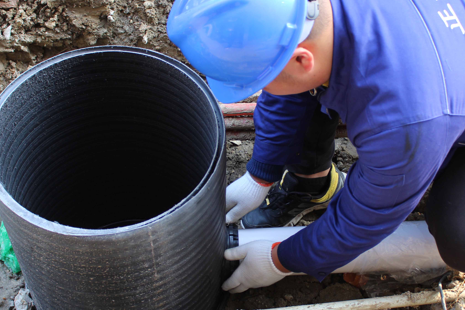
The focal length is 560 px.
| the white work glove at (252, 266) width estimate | 9 centimetres |
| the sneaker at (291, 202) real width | 11 centimetres |
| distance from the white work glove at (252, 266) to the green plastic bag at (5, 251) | 55 centimetres |
